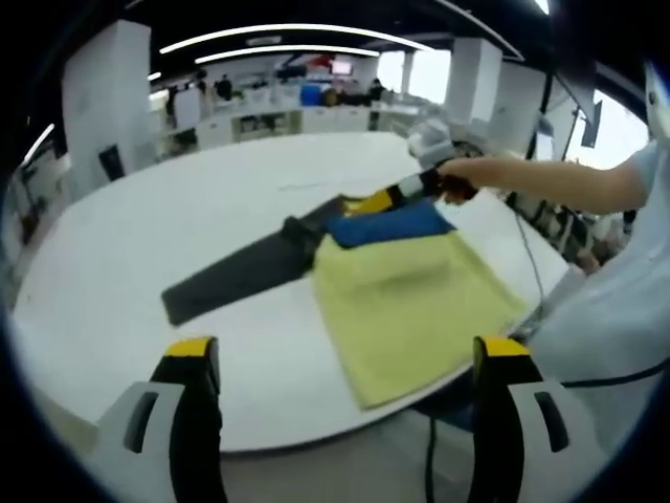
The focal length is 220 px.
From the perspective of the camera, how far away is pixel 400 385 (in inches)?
9.40

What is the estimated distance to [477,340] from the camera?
9.6 cm

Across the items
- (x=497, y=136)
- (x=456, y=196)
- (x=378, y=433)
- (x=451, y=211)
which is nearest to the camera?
(x=378, y=433)

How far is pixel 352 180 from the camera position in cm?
65.9

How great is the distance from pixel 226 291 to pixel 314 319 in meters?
0.16

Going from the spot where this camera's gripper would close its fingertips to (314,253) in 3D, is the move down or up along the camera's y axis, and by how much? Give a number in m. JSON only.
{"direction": "up", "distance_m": 0.037}

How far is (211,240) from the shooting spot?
0.42 m

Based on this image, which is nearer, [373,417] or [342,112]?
[373,417]

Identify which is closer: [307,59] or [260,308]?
[260,308]

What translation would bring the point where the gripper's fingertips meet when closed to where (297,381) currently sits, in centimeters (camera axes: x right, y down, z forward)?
(-5.5, 12.0, 11.3)

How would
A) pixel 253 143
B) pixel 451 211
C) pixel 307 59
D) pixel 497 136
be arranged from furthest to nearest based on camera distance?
pixel 307 59 → pixel 497 136 → pixel 253 143 → pixel 451 211

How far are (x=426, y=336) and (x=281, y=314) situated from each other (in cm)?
21.8

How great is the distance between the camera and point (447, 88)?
3.29m

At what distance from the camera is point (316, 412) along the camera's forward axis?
0.21 metres

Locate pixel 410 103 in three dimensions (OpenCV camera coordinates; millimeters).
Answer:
(1378, -2929, 3763)

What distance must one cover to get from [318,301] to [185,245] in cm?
32.7

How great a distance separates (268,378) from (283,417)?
5.6 cm

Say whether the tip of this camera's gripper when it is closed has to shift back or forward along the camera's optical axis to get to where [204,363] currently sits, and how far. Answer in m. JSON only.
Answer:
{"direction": "back", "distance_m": 0.053}

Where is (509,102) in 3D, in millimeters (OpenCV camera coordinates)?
(3450, -2988, 2921)

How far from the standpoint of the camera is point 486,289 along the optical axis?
0.36m

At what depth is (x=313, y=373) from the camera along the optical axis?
9.76 inches

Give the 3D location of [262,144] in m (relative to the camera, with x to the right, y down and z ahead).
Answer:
(-0.390, -0.483, 0.933)

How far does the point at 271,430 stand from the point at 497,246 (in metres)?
0.59

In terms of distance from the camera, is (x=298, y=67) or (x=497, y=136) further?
(x=298, y=67)

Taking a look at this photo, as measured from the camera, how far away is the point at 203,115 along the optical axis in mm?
1818

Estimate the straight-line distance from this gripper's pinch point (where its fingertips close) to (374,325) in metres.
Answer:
0.20

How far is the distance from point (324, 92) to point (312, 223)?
2.37m
